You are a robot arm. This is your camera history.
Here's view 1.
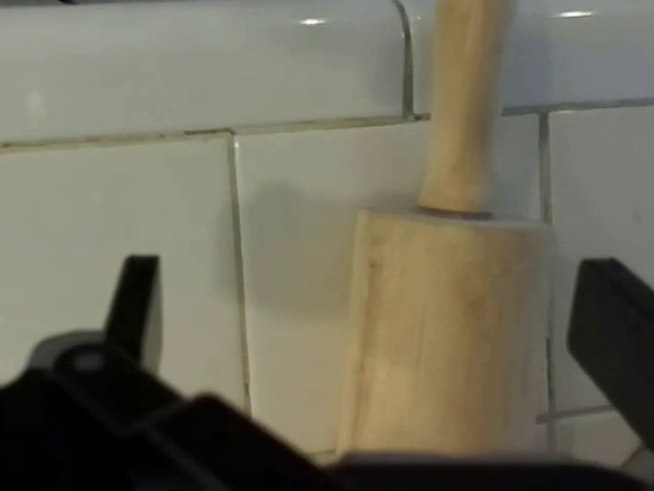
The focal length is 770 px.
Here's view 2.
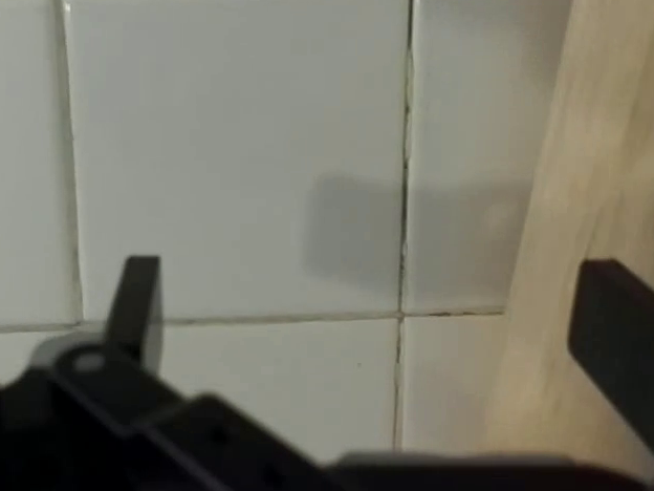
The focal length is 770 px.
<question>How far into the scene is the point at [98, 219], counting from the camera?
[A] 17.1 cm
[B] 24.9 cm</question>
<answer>[B] 24.9 cm</answer>
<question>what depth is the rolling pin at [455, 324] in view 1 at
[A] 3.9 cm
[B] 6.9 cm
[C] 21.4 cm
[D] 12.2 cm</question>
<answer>[C] 21.4 cm</answer>
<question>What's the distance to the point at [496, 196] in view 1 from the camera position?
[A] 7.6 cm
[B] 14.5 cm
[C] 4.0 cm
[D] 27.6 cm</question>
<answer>[D] 27.6 cm</answer>
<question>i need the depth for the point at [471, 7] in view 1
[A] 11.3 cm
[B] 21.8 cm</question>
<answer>[B] 21.8 cm</answer>
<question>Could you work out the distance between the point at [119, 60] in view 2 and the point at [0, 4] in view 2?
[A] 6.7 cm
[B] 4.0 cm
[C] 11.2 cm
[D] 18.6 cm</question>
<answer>[B] 4.0 cm</answer>
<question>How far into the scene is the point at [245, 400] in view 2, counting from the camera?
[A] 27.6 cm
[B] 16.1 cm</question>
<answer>[A] 27.6 cm</answer>
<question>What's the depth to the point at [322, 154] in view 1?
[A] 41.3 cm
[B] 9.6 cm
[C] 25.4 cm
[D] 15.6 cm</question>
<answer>[C] 25.4 cm</answer>
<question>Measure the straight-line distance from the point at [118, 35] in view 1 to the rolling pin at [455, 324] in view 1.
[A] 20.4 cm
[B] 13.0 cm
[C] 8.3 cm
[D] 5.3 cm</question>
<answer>[B] 13.0 cm</answer>
